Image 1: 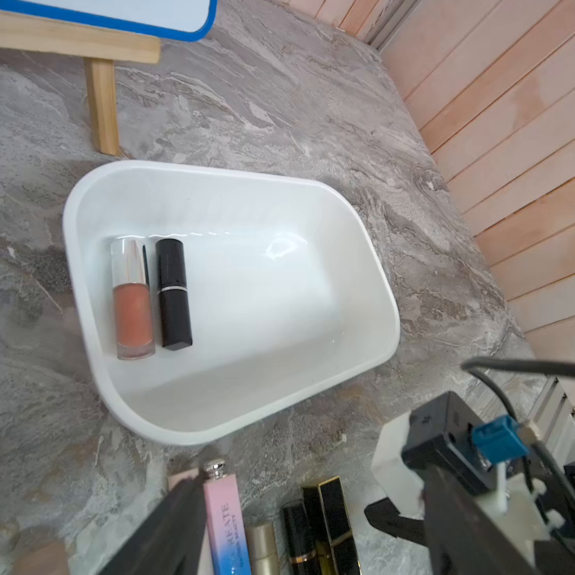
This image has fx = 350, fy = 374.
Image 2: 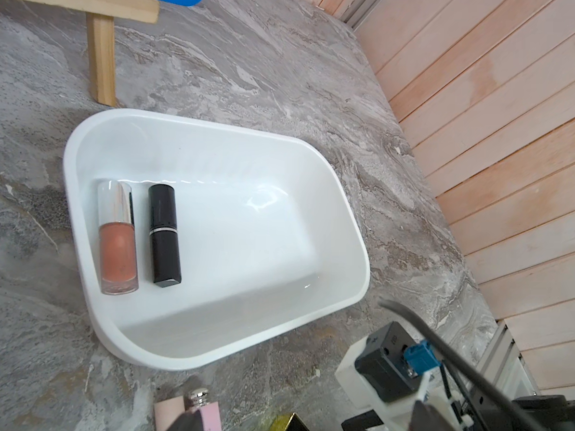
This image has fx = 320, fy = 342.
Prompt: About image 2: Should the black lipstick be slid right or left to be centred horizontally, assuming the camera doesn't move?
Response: right

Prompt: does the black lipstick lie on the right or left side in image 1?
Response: left

